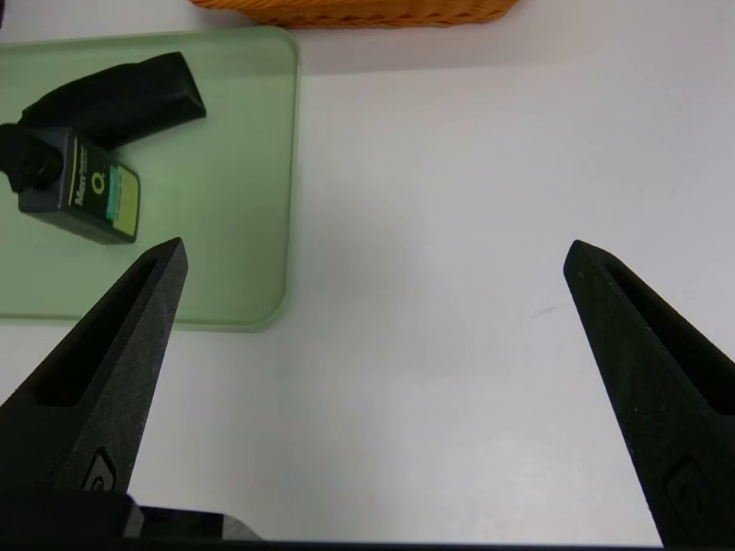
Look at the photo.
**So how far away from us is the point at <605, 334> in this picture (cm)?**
It's roughly 10.5 centimetres from the lens.

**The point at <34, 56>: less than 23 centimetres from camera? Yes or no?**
No

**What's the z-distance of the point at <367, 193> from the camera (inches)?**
About 16.3 inches.

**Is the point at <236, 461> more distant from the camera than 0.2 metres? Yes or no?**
Yes

